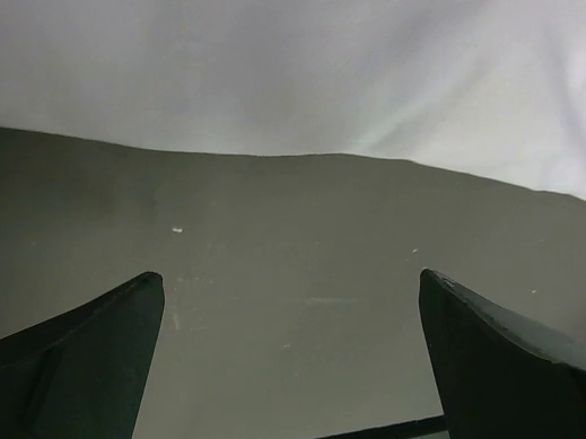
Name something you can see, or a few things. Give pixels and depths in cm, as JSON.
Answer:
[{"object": "white t-shirt", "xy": [291, 54], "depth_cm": 14.4}]

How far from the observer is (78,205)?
0.507ft

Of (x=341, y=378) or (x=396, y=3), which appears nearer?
(x=396, y=3)

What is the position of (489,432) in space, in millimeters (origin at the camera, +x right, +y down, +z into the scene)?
(43, 47, 95)

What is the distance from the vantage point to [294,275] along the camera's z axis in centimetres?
22.2

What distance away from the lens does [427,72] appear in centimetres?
16.7

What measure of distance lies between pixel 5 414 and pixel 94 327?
3.1 cm

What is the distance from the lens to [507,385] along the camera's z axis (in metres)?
0.088

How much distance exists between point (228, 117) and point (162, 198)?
0.040m

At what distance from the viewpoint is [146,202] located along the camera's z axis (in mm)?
163

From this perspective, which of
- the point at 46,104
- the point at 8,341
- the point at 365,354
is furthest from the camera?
the point at 365,354

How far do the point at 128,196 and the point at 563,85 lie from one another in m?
0.178

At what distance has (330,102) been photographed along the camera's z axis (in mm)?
161

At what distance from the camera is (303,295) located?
23.6cm

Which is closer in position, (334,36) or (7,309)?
(334,36)

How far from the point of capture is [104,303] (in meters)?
0.110

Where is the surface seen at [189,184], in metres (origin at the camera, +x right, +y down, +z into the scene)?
(-0.039, -0.013, 0.165)

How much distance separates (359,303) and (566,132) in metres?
0.136
